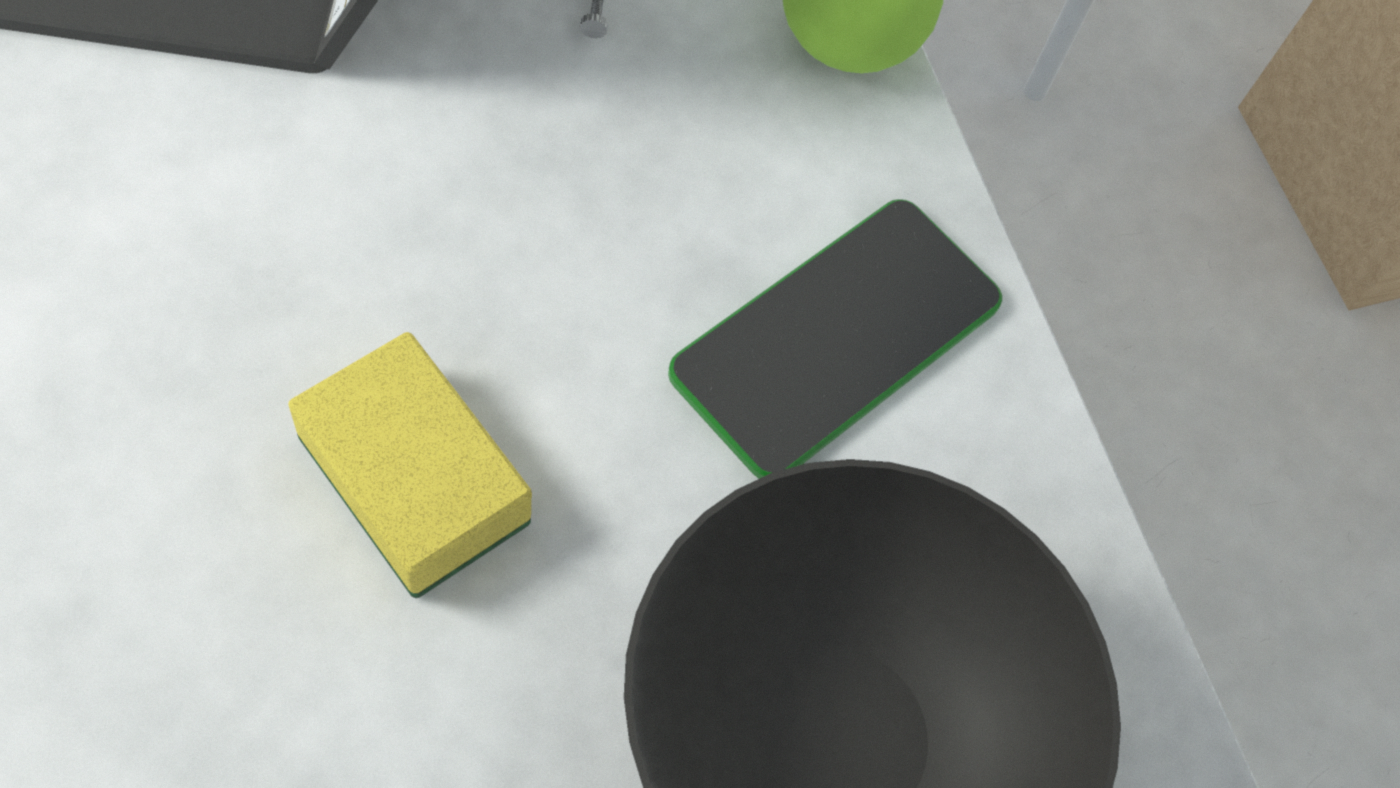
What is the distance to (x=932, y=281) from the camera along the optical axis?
732 mm

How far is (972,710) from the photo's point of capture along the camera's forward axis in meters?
0.638

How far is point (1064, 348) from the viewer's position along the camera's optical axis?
5.559 feet

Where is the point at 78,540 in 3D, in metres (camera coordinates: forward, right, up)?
(0.639, -0.261, -0.061)

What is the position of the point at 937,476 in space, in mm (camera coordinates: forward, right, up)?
(612, 95, -33)

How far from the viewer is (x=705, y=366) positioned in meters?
0.699

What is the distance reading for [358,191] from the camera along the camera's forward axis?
0.729 metres

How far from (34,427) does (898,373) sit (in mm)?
384

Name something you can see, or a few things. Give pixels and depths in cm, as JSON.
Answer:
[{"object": "sponge", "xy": [412, 463], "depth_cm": 63.2}]

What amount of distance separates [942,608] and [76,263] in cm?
41.9

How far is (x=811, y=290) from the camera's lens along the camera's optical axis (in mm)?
723

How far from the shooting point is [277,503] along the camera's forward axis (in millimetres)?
656

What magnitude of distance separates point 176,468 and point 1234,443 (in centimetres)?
129.3

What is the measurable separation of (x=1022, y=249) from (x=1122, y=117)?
0.797 feet

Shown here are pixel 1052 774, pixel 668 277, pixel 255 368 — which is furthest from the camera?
pixel 668 277

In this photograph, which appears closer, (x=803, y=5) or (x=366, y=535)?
(x=366, y=535)

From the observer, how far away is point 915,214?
29.46 inches
